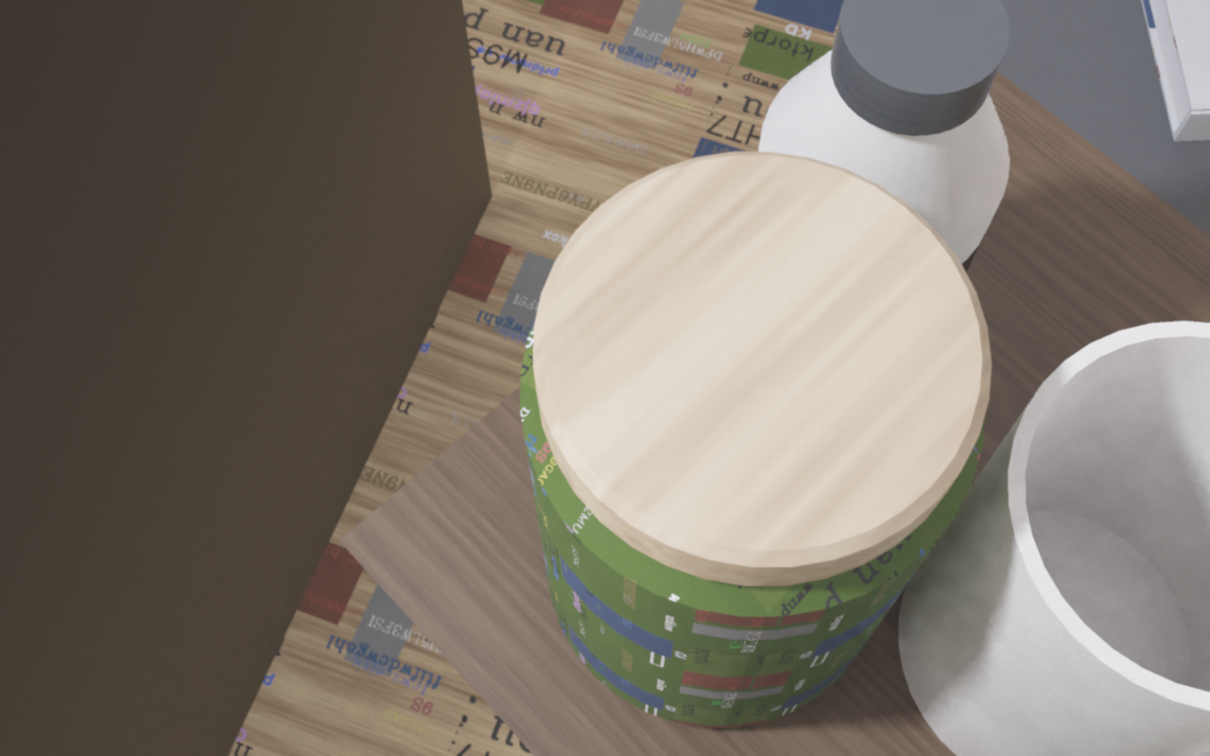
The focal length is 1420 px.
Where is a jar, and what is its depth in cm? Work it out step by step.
Location: (747, 428)
Edge pixels: (531, 472), (988, 398)
Size in pixels = sqrt((988 - 531)**2 + (472 - 398)**2) = 463 px
True size ~ 7.7 cm
Distance from the camera = focal length * true size / size in pixels = 1420 * 7.7 / 463 = 23.6 cm
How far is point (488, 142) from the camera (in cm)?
136.8
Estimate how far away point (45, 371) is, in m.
0.682
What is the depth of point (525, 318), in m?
1.292
